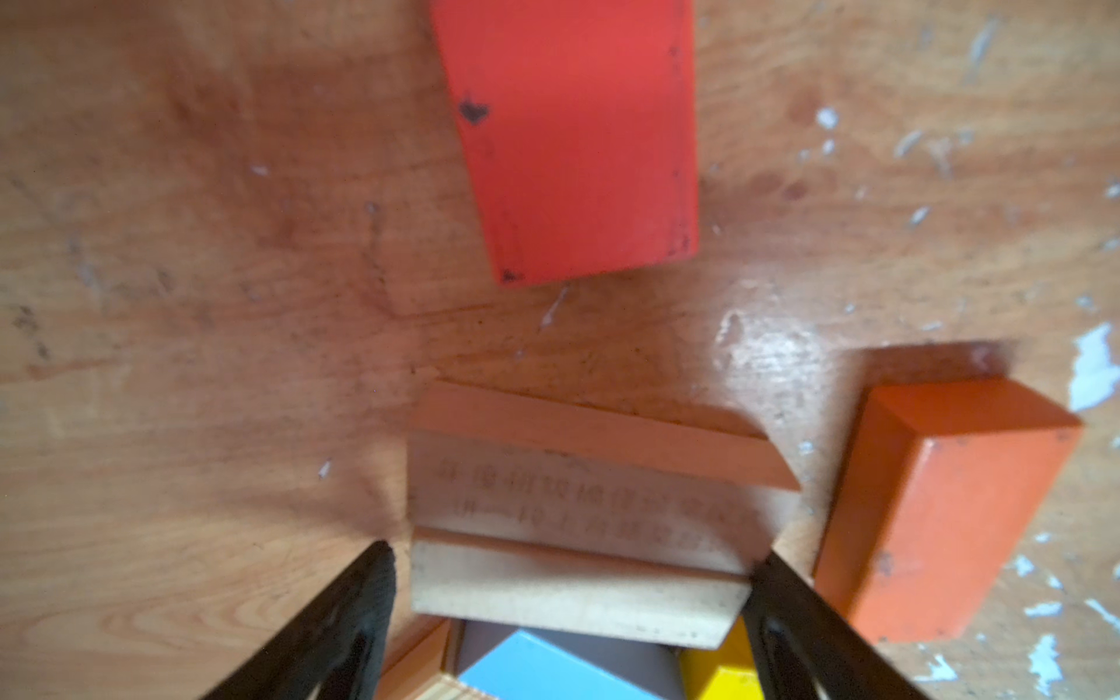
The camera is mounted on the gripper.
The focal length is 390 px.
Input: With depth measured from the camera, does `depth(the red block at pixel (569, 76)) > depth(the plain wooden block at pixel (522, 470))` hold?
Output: no
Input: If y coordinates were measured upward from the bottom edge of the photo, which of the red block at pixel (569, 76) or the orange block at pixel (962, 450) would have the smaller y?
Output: the orange block
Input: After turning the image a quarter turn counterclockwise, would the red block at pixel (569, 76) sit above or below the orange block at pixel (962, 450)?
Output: below
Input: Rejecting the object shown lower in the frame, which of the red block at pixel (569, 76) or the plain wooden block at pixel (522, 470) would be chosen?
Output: the red block
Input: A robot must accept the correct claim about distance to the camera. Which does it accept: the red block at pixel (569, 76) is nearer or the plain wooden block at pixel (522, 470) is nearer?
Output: the red block is nearer
